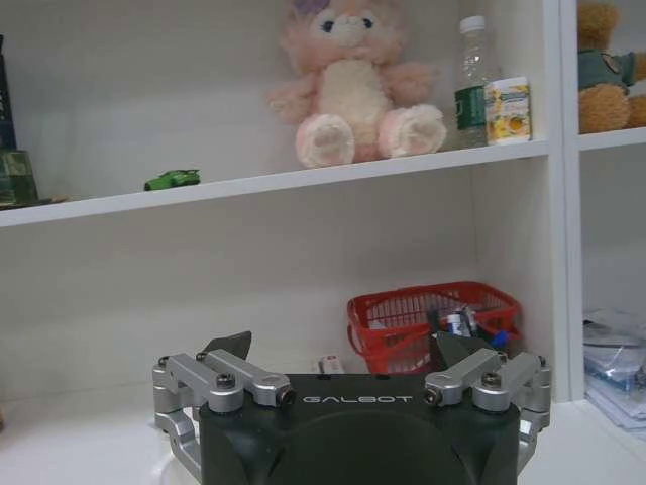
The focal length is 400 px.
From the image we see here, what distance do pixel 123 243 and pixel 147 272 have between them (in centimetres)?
6.7

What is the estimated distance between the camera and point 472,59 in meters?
0.547

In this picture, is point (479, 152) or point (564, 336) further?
point (564, 336)

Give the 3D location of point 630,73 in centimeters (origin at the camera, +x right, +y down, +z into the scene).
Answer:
(46.3, -26.5, 59.4)

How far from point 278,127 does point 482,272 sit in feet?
1.465

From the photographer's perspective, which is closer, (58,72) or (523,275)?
(523,275)

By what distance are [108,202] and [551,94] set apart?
53.3 cm

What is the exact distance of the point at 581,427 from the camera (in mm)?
477

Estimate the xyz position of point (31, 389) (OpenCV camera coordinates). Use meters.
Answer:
(-0.555, 0.267, 0.752)

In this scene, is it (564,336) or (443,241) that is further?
(443,241)

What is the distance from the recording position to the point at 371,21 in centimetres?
56.1

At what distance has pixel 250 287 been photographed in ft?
2.396

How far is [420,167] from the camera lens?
46.9 cm

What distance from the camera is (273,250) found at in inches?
28.33

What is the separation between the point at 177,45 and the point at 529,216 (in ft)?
2.009

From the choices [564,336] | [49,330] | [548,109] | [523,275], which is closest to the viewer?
[548,109]

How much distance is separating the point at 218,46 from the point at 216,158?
182 mm

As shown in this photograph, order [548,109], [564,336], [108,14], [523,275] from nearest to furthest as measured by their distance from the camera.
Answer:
[548,109] < [564,336] < [523,275] < [108,14]

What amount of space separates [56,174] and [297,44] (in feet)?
1.548

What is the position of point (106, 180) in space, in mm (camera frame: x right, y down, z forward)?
(-379, -120, 691)

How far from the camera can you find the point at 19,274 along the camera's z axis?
716mm

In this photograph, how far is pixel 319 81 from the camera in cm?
57.0

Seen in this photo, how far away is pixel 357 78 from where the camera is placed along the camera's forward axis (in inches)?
21.70
